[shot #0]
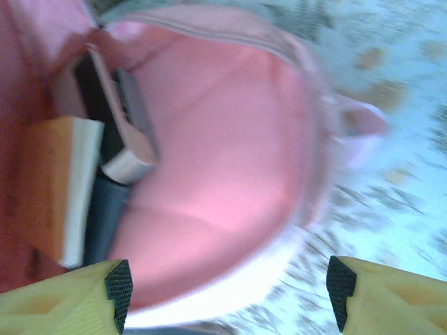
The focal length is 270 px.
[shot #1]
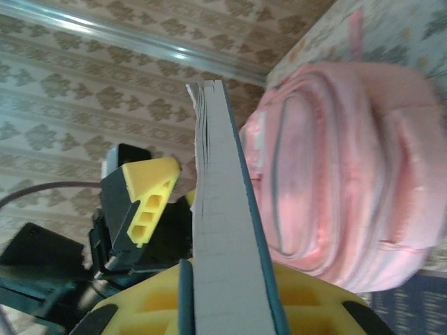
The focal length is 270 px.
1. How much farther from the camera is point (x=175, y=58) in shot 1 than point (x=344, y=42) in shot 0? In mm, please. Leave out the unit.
547
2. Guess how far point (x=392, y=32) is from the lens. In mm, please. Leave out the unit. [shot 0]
231
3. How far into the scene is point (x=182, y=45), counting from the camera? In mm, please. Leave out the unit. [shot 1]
782
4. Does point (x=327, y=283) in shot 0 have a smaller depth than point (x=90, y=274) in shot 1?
yes
